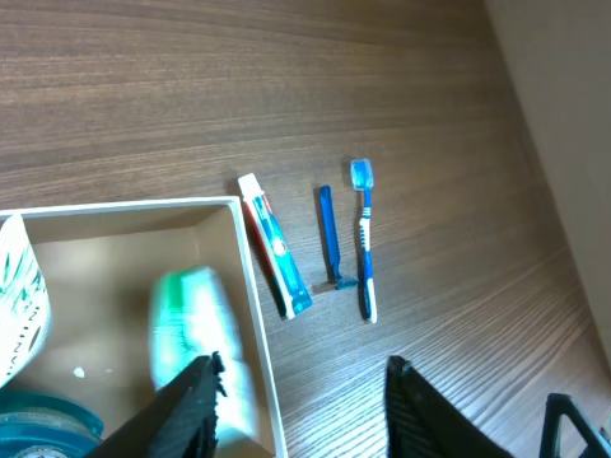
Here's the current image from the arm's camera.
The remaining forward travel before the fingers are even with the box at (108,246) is 0.225 m.
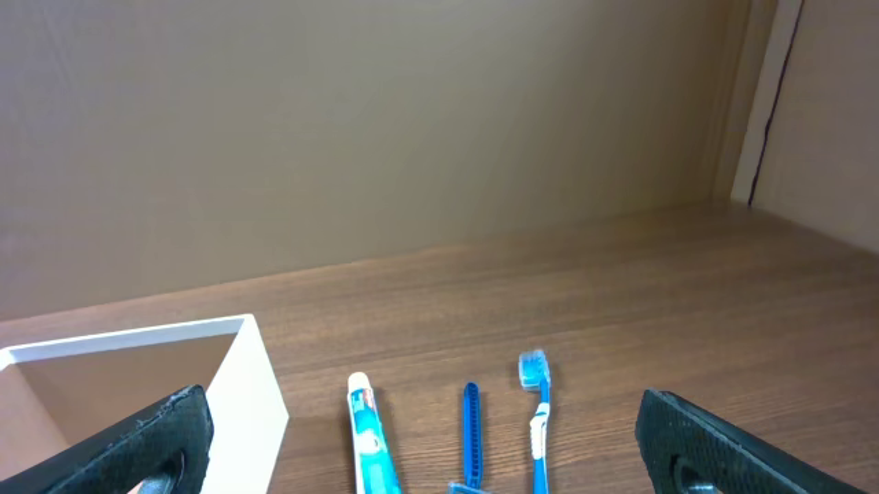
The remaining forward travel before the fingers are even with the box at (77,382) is 0.183 m.
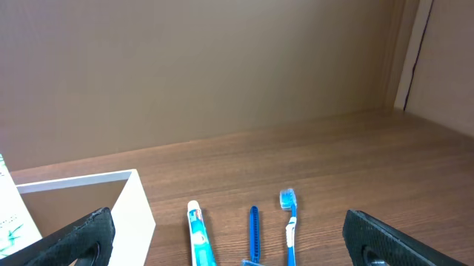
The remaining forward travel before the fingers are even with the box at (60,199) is 0.183 m.
